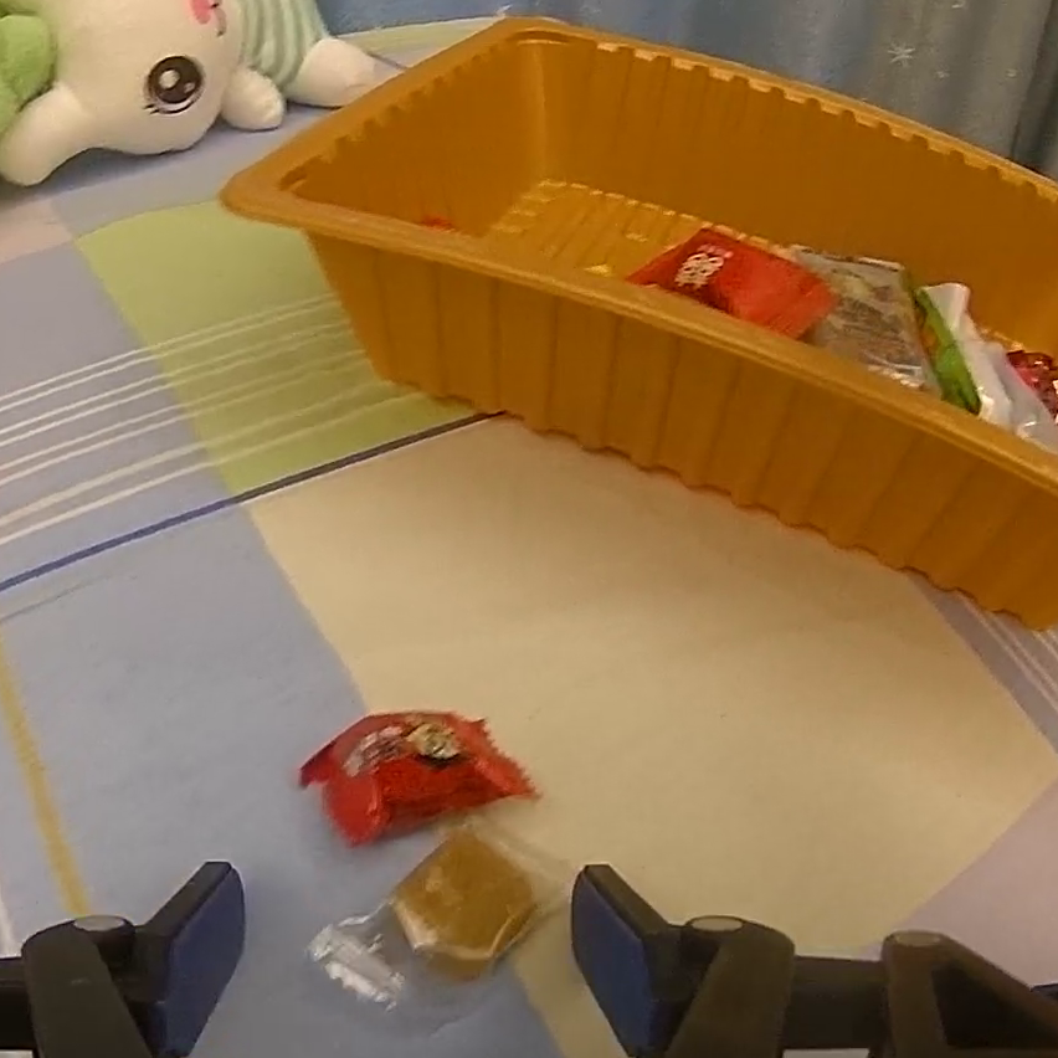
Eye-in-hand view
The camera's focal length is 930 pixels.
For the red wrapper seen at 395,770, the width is 22 millimeters.
